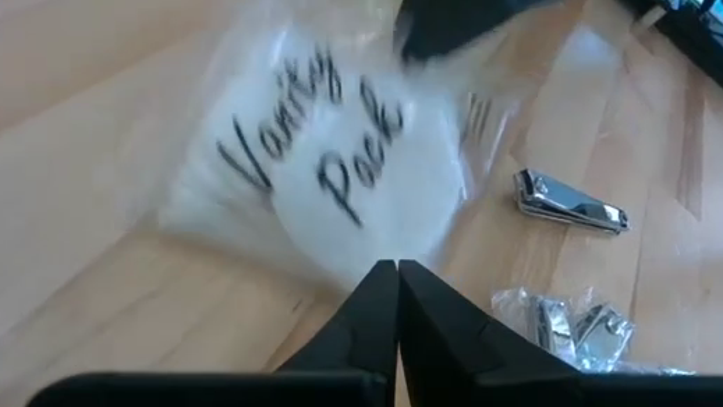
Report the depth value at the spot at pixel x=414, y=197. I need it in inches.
7 in
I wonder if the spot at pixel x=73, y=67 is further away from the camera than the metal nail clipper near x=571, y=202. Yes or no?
no
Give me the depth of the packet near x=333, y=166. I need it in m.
0.17 m
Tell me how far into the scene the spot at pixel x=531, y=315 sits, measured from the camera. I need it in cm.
17 cm
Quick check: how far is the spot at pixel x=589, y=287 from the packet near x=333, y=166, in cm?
13 cm
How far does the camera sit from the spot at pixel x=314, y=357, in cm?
6 cm
